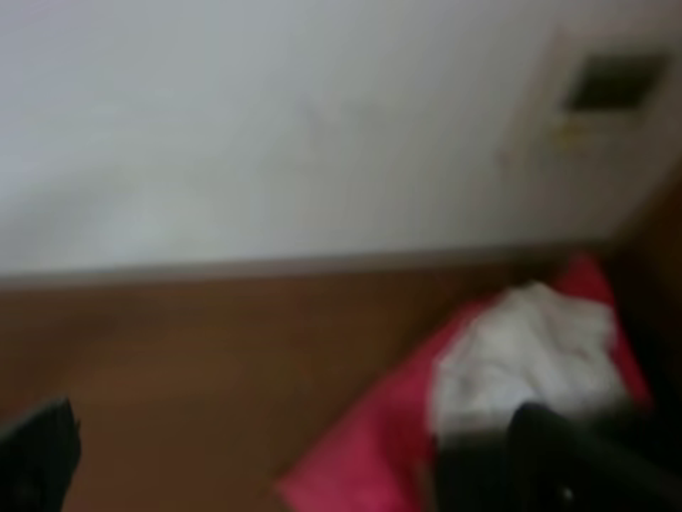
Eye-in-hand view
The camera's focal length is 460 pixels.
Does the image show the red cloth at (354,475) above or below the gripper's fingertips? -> Below
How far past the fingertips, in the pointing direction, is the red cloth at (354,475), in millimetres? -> 189
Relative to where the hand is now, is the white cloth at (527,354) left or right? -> right
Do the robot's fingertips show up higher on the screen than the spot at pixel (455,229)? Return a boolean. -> False
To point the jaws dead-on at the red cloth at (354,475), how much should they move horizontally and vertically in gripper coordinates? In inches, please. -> right by 1.9 and down by 9.5
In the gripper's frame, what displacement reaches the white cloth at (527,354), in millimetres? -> right by 209, down by 181 and forward by 265
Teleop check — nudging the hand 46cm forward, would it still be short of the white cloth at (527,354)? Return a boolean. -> False
